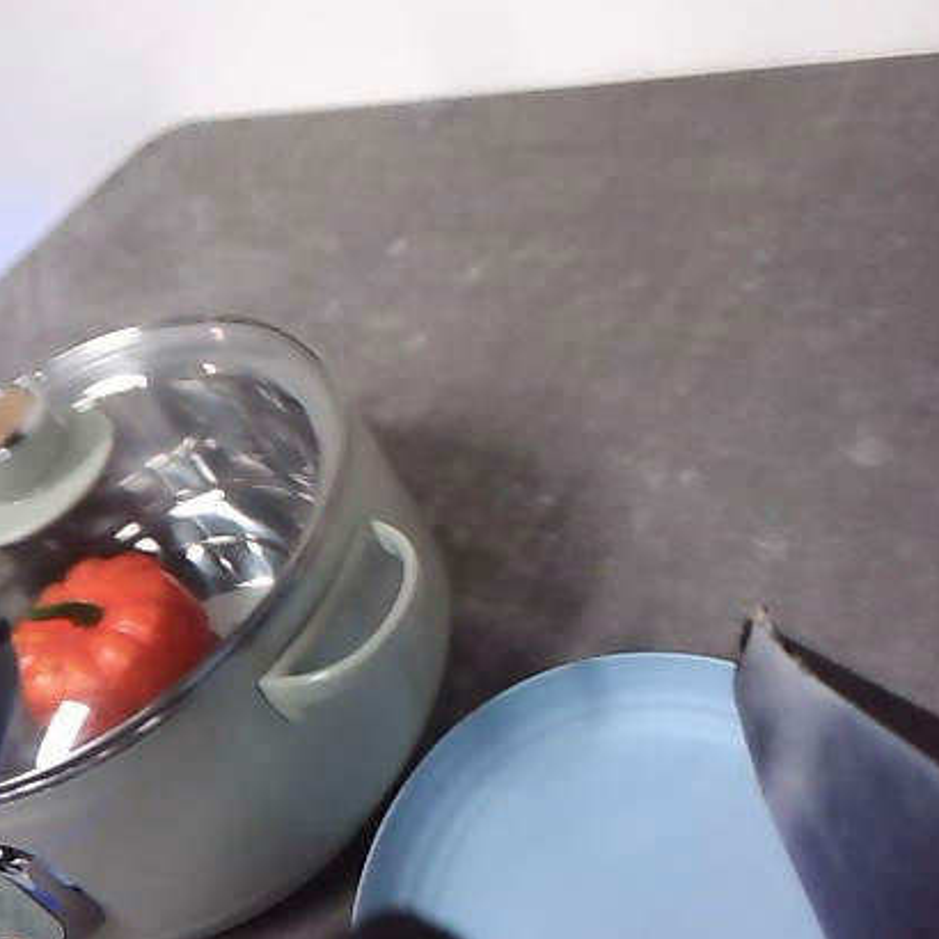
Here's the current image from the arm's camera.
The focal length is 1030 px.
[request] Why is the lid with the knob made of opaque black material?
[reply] The lid is not opaque black; it is transparent, so the contents beneath it are visible.
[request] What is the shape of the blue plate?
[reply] The blue plate is round.
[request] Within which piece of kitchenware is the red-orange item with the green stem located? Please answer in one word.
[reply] Pot
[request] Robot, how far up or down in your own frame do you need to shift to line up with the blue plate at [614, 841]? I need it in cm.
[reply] 19.4 down
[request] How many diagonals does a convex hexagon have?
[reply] Nine diagonals
